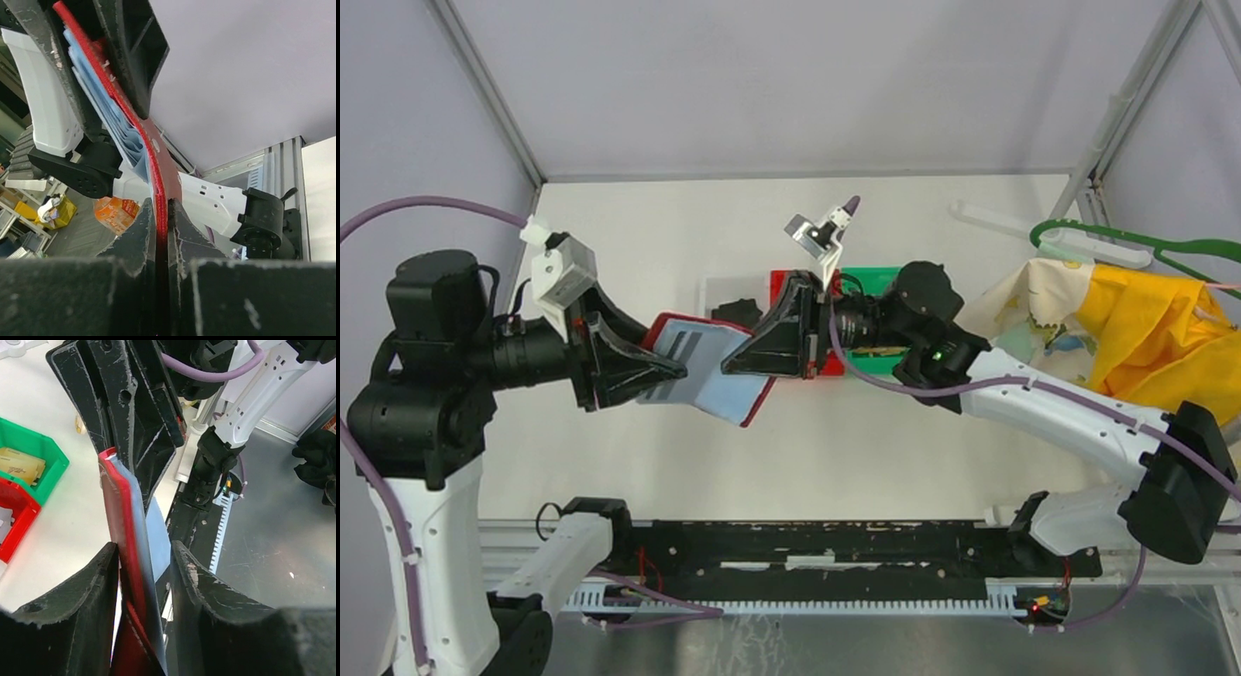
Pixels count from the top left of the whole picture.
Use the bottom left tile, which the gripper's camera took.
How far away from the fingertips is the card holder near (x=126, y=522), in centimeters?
4.1 centimeters
